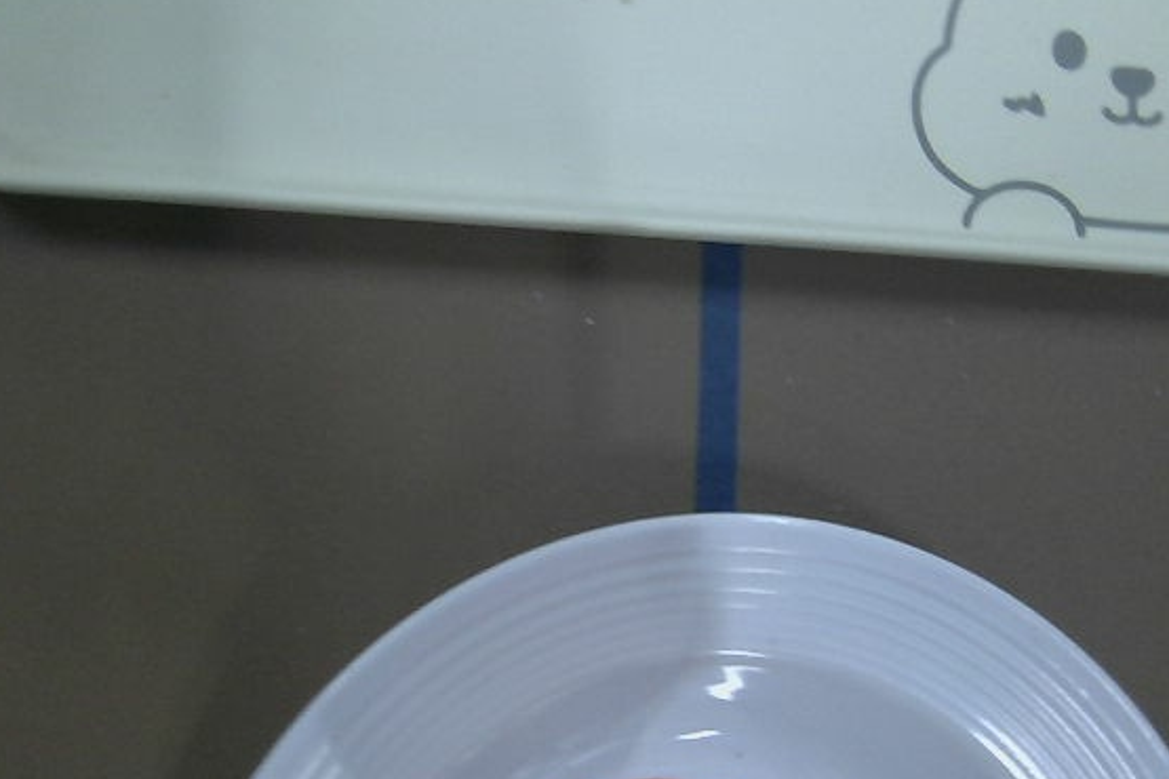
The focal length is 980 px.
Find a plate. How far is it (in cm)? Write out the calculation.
Location: (811, 668)
Opposite edges: (295, 722), (1144, 722)
Apparent span = 1144 - 295 = 849 px
Real span ≈ 17.6 cm
Distance from the camera = focal length × real span / apparent span = 980 × 17.6 / 849 = 20.3 cm
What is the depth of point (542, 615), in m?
0.206
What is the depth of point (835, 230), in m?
0.239
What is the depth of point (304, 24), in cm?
24.3
